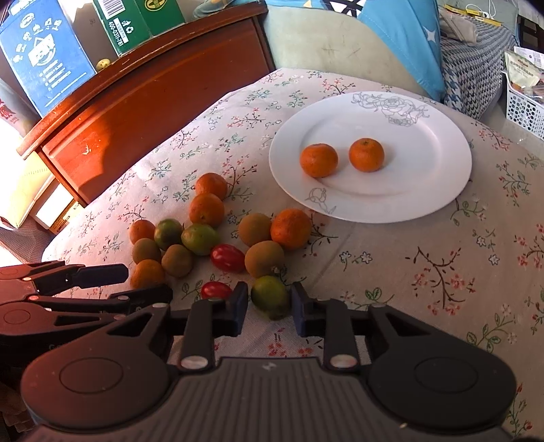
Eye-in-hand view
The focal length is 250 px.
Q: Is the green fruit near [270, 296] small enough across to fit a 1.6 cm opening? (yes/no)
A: No.
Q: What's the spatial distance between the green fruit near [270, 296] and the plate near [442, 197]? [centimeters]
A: Roughly 14.7 cm.
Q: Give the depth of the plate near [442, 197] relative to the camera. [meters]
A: Roughly 0.159 m.
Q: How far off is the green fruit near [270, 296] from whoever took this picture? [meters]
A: Roughly 0.150 m.
